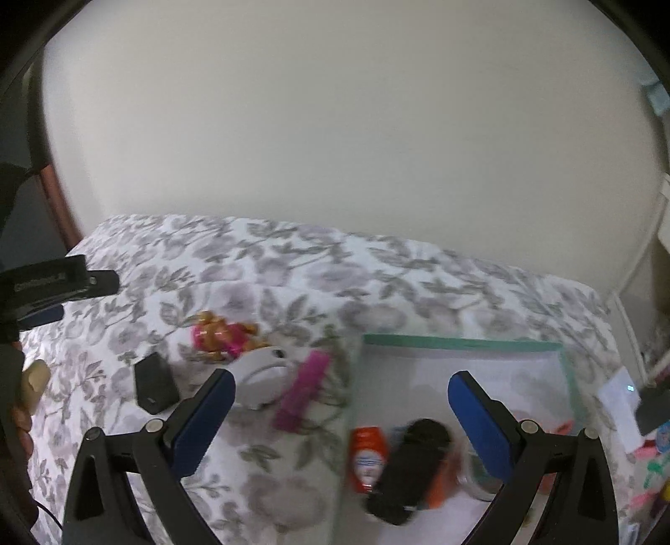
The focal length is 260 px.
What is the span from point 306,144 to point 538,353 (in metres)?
0.411

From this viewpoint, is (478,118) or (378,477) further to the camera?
(478,118)

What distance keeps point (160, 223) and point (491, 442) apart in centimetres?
63.8

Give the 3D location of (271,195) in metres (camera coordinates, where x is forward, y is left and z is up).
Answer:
(0.411, 0.118, 0.171)

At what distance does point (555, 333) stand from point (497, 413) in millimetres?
283

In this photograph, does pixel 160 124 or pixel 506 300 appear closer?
pixel 506 300

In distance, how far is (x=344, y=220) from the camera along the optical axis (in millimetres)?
397

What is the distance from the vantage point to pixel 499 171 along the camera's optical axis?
27.5 centimetres

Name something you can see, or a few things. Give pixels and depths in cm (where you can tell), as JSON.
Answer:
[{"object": "plain wall", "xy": [335, 126], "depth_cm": 30.8}, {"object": "pink toy", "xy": [222, 336], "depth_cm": 22.0}, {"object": "orange-red bottle", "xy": [367, 457], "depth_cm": 15.7}, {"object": "cable", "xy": [47, 511]}, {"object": "green-rimmed white tray", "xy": [461, 346], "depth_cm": 22.1}, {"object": "magenta bar", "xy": [302, 390], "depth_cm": 21.0}]

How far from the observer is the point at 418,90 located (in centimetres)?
24.2

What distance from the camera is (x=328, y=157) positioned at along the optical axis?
342 millimetres

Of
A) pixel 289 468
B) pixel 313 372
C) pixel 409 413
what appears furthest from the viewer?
pixel 313 372

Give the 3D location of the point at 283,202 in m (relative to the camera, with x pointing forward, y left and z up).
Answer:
(0.412, 0.095, 0.157)

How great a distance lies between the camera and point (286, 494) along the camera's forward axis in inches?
6.01

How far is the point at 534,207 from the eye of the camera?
284mm

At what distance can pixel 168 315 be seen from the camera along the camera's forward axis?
278 millimetres

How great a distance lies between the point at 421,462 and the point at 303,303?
20.2cm

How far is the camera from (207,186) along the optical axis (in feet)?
1.421
